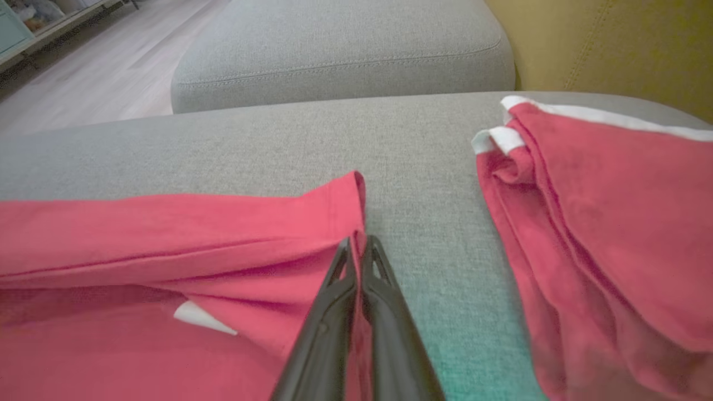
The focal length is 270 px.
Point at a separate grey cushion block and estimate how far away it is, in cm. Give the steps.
Pixel: (345, 49)
Edges: (183, 58), (505, 35)
Size in pixels = √((505 − 183)² + (58 − 35)²) = 323 px
Physical size ≈ 49.4 cm
Distance = focal length × physical size ÷ size in pixels = 270 × 49.4 ÷ 323 = 41.3 cm
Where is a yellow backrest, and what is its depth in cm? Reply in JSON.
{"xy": [612, 44], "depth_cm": 27.7}
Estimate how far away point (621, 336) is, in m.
0.084
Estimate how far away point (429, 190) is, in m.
0.164
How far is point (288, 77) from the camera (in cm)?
38.3
